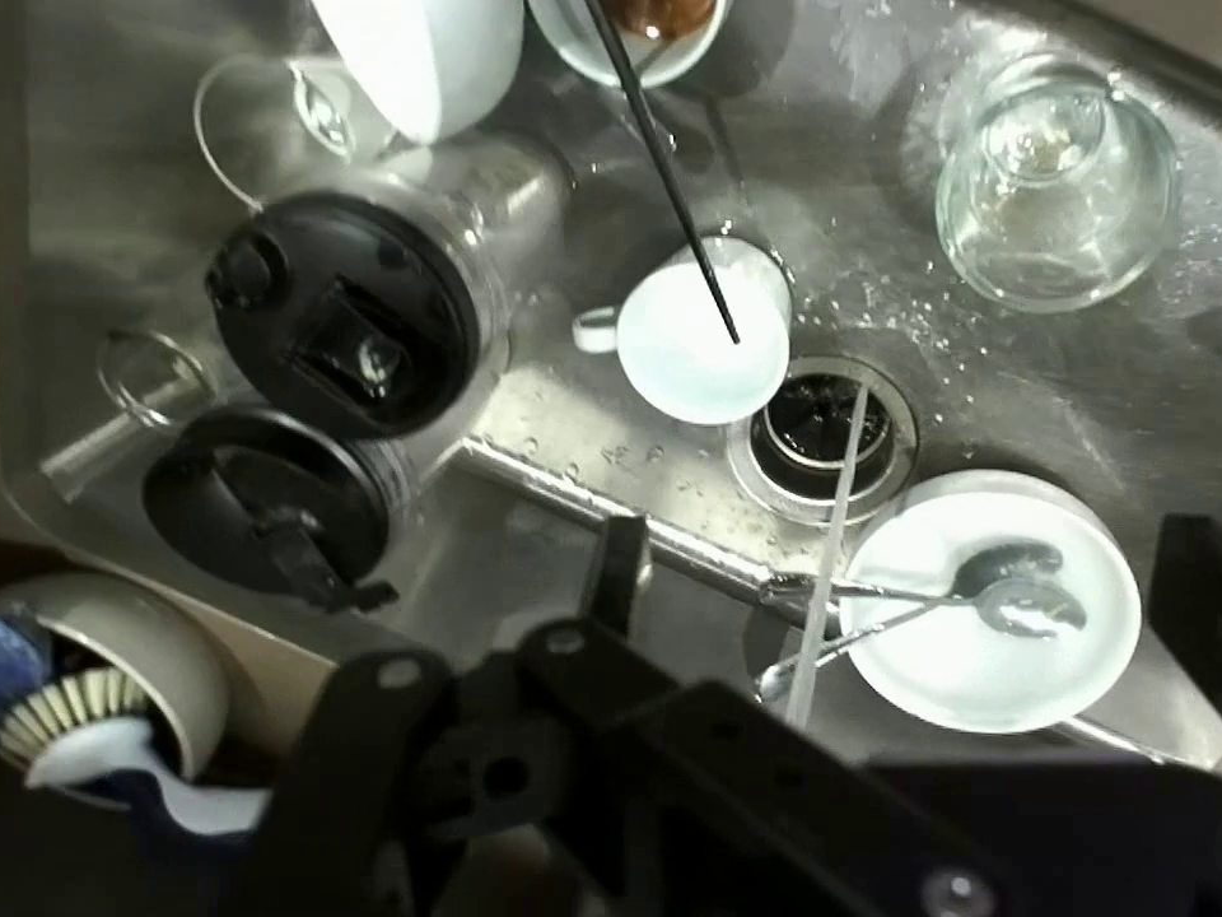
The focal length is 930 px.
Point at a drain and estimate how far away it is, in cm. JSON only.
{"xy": [786, 447], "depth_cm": 59.5}
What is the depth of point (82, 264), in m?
0.429
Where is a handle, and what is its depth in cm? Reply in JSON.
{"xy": [593, 322], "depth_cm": 49.0}
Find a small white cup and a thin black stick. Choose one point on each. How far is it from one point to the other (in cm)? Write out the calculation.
Small white cup: pixel (707, 377), depth: about 48.1 cm
Thin black stick: pixel (679, 199), depth: about 42.9 cm
Difference in the image plane: about 7.8 cm
Depth difference = 48.1 - 42.9 = 5.2 cm
Distance = sqrt(difference in the image plane^2 + depth difference^2) = sqrt(7.8^2 + 5.2^2) = 9.4 cm
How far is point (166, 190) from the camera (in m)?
0.464
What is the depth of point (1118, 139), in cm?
40.0
